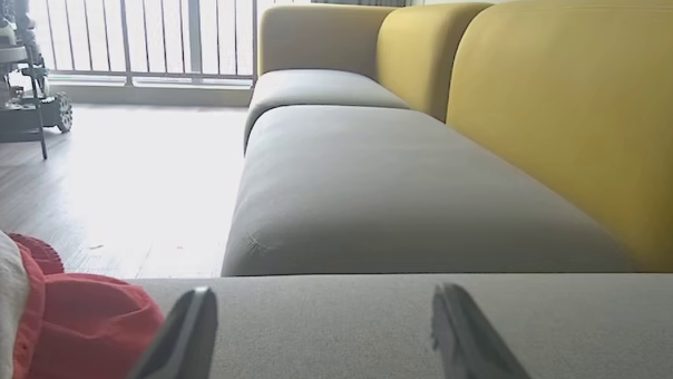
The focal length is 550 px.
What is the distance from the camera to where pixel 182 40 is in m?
4.004

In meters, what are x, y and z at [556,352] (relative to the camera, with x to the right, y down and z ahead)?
(0.164, 0.121, 0.396)

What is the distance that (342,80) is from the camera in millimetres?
2302

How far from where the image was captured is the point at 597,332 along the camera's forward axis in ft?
1.406

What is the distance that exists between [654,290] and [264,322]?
373 mm

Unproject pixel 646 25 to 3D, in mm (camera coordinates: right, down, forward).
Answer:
(476, -251, 874)

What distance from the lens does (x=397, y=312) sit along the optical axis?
45.3cm

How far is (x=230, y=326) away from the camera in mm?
427

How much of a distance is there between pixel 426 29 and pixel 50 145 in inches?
71.89

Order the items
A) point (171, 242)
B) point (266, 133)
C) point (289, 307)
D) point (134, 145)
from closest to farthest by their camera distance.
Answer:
point (289, 307) < point (266, 133) < point (171, 242) < point (134, 145)

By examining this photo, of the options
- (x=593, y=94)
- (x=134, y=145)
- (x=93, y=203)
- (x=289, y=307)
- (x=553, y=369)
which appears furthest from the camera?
(x=134, y=145)

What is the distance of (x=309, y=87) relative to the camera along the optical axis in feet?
6.881

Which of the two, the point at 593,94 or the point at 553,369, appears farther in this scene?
the point at 593,94

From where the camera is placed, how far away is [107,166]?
2.313m

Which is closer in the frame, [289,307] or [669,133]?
[289,307]

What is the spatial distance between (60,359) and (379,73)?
267.6cm

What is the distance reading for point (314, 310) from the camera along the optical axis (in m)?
0.453

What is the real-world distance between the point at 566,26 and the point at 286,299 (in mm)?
907

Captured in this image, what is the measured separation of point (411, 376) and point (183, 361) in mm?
308

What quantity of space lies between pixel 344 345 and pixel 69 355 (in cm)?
19.0

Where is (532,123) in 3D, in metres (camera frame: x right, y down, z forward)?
(0.411, -0.136, 1.180)

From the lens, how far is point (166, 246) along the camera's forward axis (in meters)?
1.519
